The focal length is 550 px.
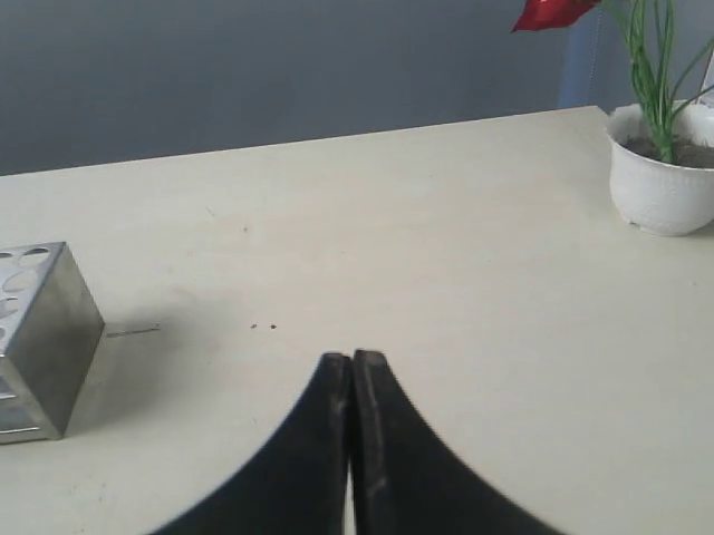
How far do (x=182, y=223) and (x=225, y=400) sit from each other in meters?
0.237

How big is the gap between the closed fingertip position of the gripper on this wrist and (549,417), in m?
0.278

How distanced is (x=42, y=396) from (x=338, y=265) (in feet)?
0.797

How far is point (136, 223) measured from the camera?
0.569 metres

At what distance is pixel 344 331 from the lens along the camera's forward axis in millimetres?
428

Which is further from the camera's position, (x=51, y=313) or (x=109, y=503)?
(x=51, y=313)

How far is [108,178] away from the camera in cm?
64.8

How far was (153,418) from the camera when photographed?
37.8cm

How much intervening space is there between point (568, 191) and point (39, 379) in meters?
0.483

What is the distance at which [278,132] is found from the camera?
0.982m

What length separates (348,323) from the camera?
1.425ft

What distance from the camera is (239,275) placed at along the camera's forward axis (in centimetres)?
49.1

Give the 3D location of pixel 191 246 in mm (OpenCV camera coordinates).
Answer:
(-158, 2, 531)

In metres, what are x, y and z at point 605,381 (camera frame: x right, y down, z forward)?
(0.168, 0.093, 0.374)

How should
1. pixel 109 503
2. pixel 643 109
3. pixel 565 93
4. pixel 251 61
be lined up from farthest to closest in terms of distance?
pixel 565 93 → pixel 251 61 → pixel 643 109 → pixel 109 503

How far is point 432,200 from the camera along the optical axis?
1.849 feet

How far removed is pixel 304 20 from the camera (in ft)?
2.863

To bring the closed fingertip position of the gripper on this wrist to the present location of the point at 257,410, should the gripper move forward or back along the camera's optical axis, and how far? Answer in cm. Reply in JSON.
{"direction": "forward", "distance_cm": 25.7}

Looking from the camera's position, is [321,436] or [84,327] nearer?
[321,436]

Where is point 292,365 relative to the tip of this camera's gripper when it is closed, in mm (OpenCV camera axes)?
(-46, 57, 285)

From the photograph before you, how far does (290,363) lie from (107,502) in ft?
0.463

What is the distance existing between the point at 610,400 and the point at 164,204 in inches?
18.19

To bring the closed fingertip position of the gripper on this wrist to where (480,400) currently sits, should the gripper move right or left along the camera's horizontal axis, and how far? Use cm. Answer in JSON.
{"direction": "right", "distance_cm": 8.4}

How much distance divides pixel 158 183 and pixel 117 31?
0.376 meters

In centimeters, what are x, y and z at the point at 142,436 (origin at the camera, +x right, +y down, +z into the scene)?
(-14.1, 12.7, 36.8)

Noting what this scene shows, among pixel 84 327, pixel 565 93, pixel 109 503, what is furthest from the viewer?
pixel 565 93

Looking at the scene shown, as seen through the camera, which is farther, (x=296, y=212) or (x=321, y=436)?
(x=296, y=212)
